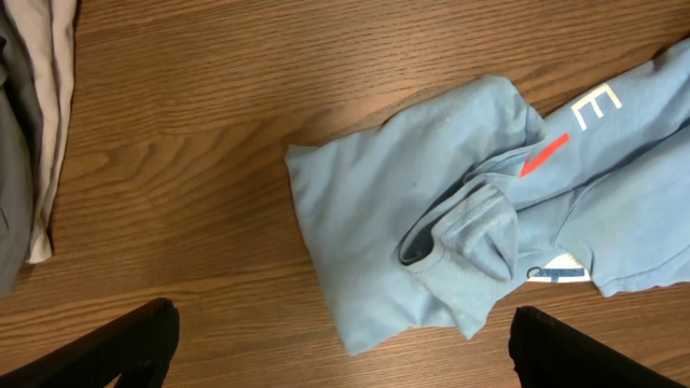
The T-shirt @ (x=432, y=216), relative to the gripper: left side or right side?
In this image, the T-shirt @ (x=432, y=216) sits on the gripper's right.
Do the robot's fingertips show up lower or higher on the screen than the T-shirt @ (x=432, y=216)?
The robot's fingertips are lower in the photo.
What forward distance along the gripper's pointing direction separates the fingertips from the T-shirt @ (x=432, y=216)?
Looking down the gripper's axis, the fingertips are behind the T-shirt @ (x=432, y=216) by 173 mm.
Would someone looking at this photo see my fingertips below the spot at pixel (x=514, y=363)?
No.
